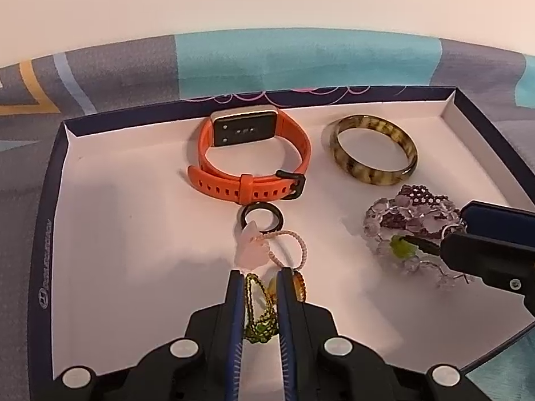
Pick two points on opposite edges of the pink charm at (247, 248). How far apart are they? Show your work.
Actual size: about 1.9 cm
Endpoints: (240, 233), (257, 267)
Size in the image = sqrt((257 - 240)^2 + (267 - 233)^2) = 38 px
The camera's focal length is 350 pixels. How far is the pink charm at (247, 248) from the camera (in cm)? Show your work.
Depth = focal length * actual size / size in the image = 350 * 1.9 / 38 = 17.5 cm
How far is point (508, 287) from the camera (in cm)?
10.8
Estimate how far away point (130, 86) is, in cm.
24.3
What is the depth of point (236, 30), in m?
0.253
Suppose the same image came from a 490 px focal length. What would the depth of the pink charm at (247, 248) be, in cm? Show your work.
Depth = focal length * actual size / size in the image = 490 * 1.9 / 38 = 24.5 cm
